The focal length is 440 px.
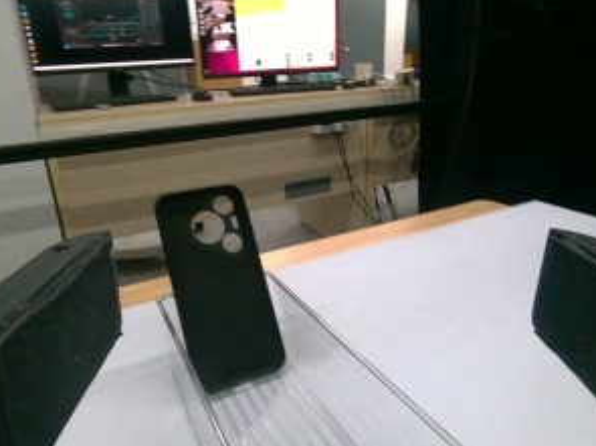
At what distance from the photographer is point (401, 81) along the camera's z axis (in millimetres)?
1866

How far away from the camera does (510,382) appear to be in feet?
1.162

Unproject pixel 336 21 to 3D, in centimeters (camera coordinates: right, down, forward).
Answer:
(16.4, -86.9, 187.9)

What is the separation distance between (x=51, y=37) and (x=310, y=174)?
1.075 metres

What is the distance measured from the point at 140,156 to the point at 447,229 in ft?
3.607

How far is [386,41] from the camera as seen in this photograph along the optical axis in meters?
3.095

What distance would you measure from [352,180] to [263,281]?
148.7cm

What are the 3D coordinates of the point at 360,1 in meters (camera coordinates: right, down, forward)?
(0.412, -1.471, 2.895)

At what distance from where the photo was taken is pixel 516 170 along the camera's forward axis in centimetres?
155.7

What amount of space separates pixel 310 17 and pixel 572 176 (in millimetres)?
1173

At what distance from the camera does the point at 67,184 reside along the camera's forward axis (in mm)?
1354

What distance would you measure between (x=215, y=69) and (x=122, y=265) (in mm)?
982

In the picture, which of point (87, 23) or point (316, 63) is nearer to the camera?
point (87, 23)

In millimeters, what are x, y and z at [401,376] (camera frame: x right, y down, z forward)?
(85, 127, 366)

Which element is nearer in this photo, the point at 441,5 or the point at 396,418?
the point at 396,418

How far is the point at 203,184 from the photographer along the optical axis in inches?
61.67

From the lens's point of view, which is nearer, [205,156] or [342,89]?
[205,156]

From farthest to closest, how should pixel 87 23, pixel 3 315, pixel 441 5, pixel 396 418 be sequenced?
pixel 87 23 → pixel 441 5 → pixel 396 418 → pixel 3 315

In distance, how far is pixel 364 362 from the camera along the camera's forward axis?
0.878 ft

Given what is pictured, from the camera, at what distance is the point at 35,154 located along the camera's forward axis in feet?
3.303

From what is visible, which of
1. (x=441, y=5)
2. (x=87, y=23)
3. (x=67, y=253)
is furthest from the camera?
(x=87, y=23)

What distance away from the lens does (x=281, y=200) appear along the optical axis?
173.6 cm
